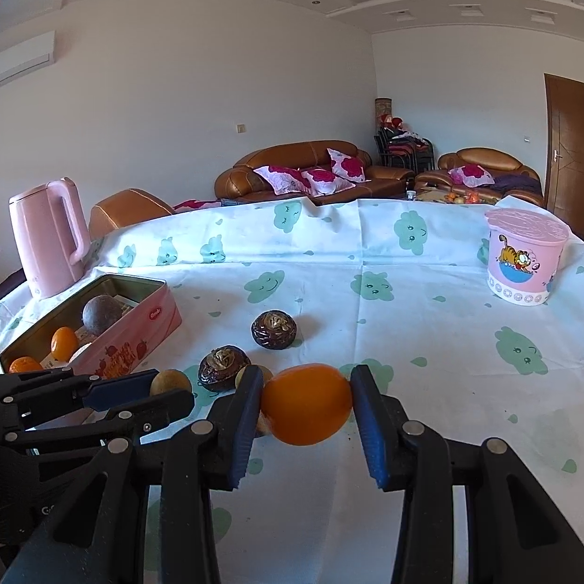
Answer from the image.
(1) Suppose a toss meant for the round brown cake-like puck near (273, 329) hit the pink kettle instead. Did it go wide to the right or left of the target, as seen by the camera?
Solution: left
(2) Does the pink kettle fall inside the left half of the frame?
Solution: yes
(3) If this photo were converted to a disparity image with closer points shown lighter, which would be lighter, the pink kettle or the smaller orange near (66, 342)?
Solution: the smaller orange
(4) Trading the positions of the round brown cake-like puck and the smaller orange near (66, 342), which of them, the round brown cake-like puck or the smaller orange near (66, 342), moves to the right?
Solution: the smaller orange
